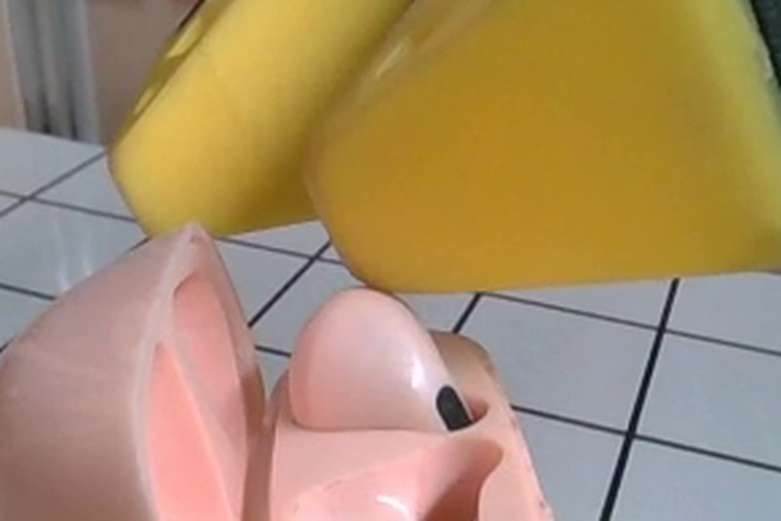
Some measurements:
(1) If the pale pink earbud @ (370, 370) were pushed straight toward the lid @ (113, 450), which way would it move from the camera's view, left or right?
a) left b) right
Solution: a
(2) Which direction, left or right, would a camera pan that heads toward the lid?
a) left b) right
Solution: a
